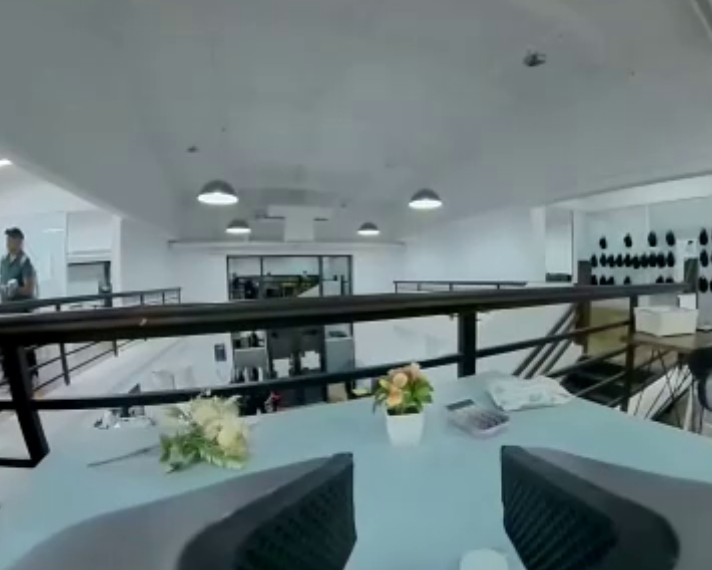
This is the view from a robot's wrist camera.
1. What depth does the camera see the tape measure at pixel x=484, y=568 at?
That's 0.2 meters.
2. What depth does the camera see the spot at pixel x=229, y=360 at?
That's 6.8 meters.
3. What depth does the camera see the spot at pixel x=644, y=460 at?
That's 0.3 meters.
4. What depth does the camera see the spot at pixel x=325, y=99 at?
That's 3.6 meters.
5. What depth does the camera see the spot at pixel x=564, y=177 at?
That's 3.2 meters.
